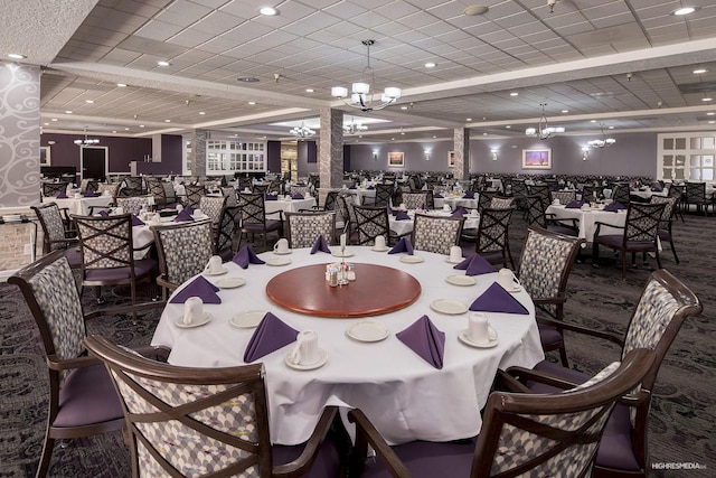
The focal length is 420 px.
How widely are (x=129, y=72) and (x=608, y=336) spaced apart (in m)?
7.93

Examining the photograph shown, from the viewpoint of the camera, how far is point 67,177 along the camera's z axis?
14.5m

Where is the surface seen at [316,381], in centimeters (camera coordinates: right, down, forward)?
(-13, 44, 130)

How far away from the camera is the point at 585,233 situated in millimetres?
6035

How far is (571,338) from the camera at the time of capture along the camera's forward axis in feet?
11.5

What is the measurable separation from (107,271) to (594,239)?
5860 mm

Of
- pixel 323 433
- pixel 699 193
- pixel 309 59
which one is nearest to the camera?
pixel 323 433

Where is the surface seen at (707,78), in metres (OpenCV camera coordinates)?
(6.32, -2.89, 7.66)

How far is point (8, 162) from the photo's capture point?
19.0 ft

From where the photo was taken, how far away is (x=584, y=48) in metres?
6.04

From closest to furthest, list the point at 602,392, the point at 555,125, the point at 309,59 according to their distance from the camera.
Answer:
1. the point at 602,392
2. the point at 309,59
3. the point at 555,125

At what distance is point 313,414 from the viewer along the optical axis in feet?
4.33

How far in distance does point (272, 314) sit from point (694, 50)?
6.84 m

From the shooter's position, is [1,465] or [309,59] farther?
[309,59]

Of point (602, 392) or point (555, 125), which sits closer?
point (602, 392)

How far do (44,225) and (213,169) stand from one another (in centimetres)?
1921

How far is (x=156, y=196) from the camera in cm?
1055

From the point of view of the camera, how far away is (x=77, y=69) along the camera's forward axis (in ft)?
21.7

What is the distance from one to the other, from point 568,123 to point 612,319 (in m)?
12.4

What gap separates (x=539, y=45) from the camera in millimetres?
5883

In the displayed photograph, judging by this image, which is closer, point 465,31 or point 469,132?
point 465,31

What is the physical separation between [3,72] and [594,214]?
8293 mm

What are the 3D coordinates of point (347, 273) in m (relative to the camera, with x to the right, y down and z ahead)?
(-0.06, 0.18, 2.25)
